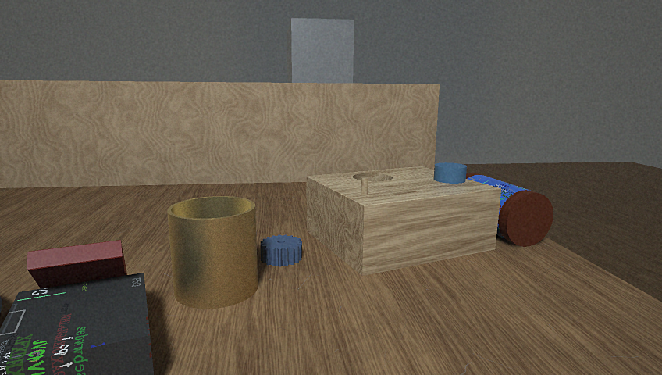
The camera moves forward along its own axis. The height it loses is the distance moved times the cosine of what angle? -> Approximately 77°
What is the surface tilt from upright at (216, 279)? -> Approximately 0°
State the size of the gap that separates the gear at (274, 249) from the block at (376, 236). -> Approximately 36mm
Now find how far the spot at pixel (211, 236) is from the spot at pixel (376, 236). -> Approximately 160mm
